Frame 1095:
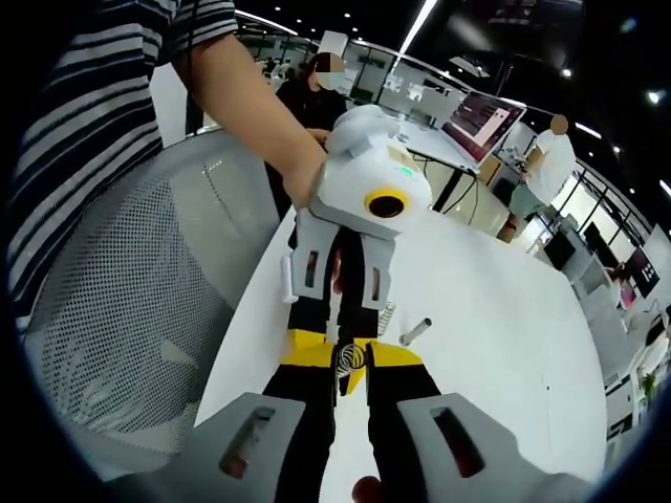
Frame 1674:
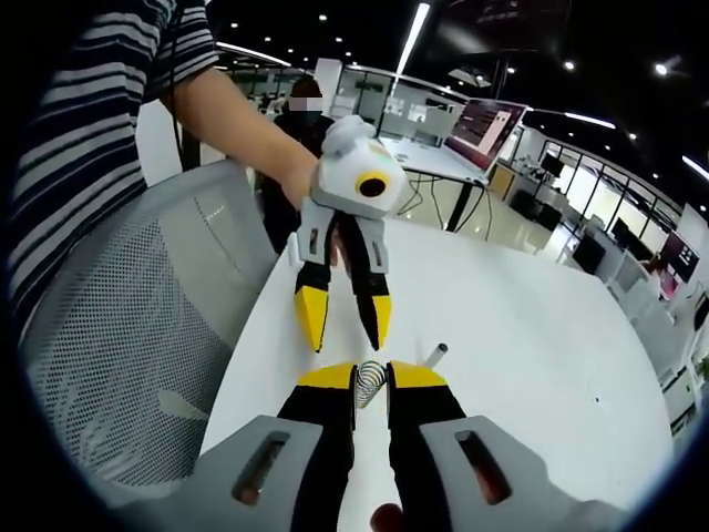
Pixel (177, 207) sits 19 centimeters from the camera.
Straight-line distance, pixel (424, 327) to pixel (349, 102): 544 centimeters.
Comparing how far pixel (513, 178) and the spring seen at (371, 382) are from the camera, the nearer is the spring seen at (371, 382).
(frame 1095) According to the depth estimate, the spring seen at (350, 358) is 12 centimeters from the camera.
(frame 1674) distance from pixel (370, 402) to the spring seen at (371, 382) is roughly 12 centimeters
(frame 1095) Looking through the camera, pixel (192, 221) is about 21 centimeters away.
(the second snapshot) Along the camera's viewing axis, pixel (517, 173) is 381 centimeters out.
